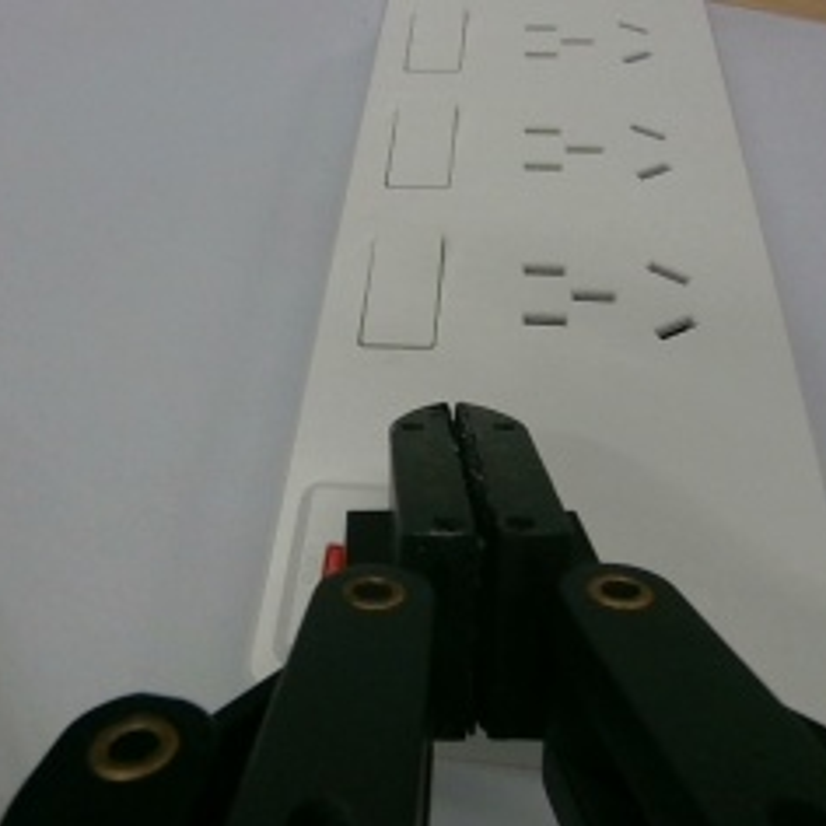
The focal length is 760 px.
Suppose the image is rotated so its left edge becomes the top edge. Would the switch located at <407, 264> be above or below the white power strip located at <551, 288>?
Above.

Suppose the white power strip located at <551, 288> leans over sideways onto the switch located at <407, 264>. Which side of the white power strip located at <551, 288> should be propped, right or left, camera's view?
Left.

